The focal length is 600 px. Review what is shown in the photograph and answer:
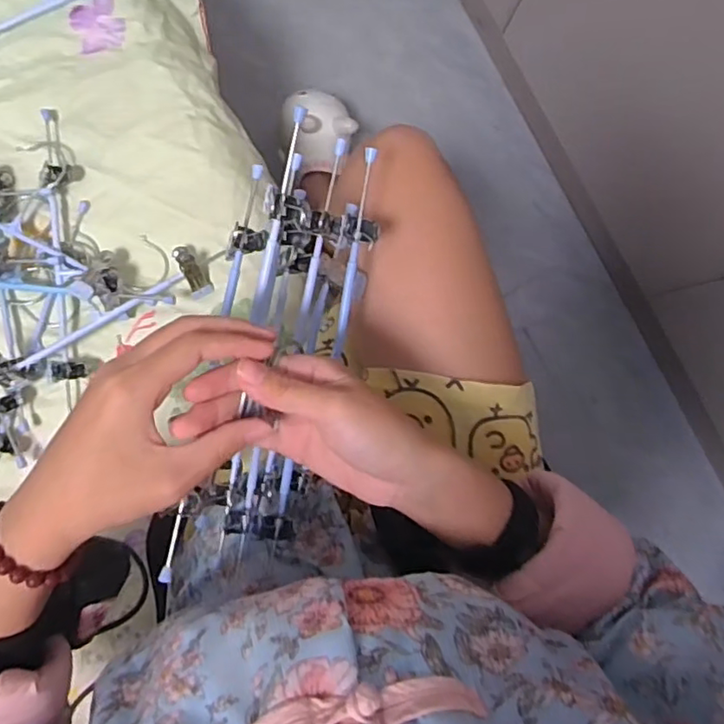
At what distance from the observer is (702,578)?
104.9 cm

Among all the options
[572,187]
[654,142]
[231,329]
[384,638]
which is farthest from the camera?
[572,187]

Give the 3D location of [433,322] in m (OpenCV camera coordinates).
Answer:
(0.053, -0.029, 0.444)

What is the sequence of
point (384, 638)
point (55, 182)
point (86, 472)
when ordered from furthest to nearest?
point (55, 182) → point (86, 472) → point (384, 638)

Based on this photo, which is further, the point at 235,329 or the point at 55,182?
the point at 55,182

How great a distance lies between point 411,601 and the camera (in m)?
0.284

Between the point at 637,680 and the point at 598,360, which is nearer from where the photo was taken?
the point at 637,680

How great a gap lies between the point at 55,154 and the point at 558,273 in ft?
2.704

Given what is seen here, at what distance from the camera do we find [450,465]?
33.4 cm

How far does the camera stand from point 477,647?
10.64 inches

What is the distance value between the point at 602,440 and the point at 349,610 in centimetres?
97.1

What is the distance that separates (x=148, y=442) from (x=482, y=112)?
0.939m

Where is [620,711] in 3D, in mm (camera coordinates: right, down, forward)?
(98, 133, 229)

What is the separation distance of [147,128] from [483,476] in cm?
45.5

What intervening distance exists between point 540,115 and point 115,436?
2.964 ft

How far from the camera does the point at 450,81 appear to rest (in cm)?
103.9

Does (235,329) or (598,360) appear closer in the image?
(235,329)

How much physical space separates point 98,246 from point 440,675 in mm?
494

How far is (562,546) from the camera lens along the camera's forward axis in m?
0.350

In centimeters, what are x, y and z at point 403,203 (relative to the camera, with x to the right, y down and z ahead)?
(3.1, -11.9, 45.4)

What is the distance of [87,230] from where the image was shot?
575 millimetres

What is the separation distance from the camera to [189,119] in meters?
0.577

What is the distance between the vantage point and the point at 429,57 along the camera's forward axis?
40.89 inches
